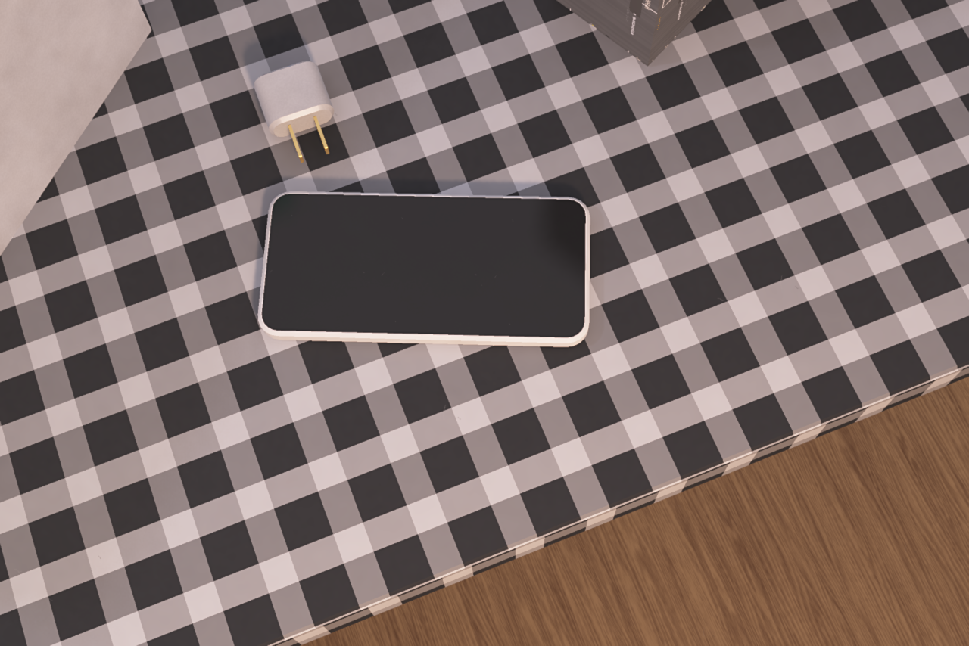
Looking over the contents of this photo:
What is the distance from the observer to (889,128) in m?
0.617

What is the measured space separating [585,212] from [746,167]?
8.2 centimetres

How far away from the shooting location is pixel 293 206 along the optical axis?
0.601 metres

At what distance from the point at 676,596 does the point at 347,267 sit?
82.9cm

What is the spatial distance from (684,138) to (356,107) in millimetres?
159

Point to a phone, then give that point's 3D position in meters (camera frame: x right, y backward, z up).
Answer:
[426,268], at (-0.026, -0.589, 0.025)

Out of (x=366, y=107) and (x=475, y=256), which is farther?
(x=366, y=107)

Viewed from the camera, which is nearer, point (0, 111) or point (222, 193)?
point (0, 111)

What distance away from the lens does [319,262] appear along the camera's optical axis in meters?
0.591

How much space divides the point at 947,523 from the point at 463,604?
1.660 ft

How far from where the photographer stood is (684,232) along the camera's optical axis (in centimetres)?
60.1

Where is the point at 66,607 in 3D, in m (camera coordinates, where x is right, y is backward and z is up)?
(-0.177, -0.547, -0.120)

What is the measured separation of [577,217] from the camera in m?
0.596

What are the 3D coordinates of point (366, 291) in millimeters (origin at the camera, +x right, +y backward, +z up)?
(-54, -585, 14)

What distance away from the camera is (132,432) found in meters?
0.573

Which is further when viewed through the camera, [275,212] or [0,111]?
[275,212]

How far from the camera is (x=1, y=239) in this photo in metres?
0.600

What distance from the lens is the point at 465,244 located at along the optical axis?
592 mm
